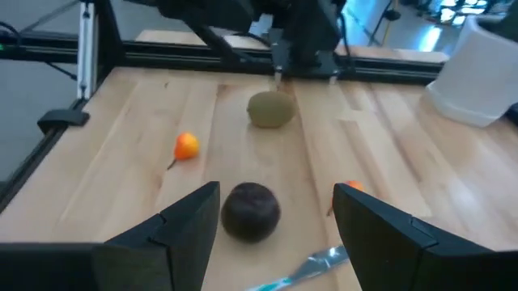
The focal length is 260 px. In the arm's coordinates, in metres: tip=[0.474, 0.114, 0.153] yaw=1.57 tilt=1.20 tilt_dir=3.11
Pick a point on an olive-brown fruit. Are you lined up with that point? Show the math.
Olive-brown fruit: at (270, 109)
Going straight down, the gripper lands: below the picture
Offset right in the picture ≈ 0.017 m
Offset up in the picture ≈ 0.247 m
Picture right, in the arm's axes = (cos(yaw), sin(yaw)) = (cos(1.57), sin(1.57)) = (0.001, 1.000)
Picture up, in the arm's axes = (-sin(yaw), cos(yaw)) = (-1.000, 0.001)
Move = offset right × picture right + offset up × picture up = 0.017 × (0.001, 1.000) + 0.247 × (-1.000, 0.001) = (-0.247, 0.017) m
Target = tip + move = (0.474, 0.114) + (-0.247, 0.017) = (0.227, 0.131) m
Distance to move = √((-0.247)² + 0.017²) = 0.248 m
Lined up (within 0.02 m)? 0.248 ≥ 0.02, so no
